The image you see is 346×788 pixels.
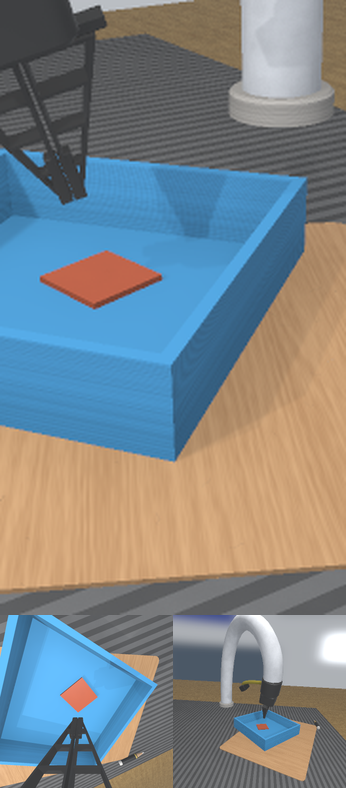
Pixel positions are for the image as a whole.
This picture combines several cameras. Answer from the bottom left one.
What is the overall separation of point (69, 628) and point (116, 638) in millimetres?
89

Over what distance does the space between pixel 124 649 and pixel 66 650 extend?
96 millimetres

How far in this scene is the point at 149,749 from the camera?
32.8cm

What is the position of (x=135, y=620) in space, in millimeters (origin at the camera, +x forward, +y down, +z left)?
(154, -124, -75)

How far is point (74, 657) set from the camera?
0.15 metres

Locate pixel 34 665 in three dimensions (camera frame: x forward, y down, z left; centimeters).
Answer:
(15.0, -5.1, 7.4)

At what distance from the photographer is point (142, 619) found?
0.15 m

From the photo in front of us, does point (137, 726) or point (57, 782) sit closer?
point (137, 726)

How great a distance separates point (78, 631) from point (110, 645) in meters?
0.05

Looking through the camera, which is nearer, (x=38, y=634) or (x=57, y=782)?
(x=38, y=634)

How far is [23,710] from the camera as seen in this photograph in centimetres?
17.7

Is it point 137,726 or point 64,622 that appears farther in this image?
point 137,726

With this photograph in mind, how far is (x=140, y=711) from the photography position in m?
0.24

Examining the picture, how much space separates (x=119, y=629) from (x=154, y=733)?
11.45 inches

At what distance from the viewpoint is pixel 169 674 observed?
21.2cm

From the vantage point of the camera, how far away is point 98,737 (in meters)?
0.24

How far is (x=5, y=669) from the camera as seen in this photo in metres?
0.11
